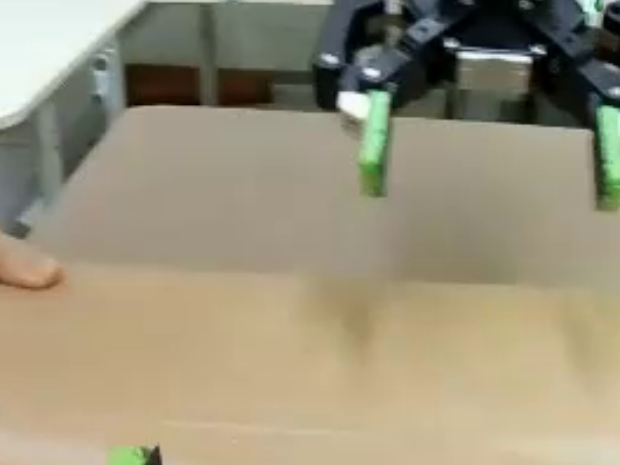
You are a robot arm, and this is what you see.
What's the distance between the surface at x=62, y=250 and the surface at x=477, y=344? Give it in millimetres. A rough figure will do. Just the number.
377
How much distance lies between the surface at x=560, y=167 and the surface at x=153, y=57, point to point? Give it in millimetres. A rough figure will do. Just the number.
2414
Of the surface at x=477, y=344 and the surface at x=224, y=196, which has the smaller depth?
surface at x=477, y=344
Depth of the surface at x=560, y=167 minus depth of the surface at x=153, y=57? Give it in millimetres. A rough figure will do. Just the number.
-2209
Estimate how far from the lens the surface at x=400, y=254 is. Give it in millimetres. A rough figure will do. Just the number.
630
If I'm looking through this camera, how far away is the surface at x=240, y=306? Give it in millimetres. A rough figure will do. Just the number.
389
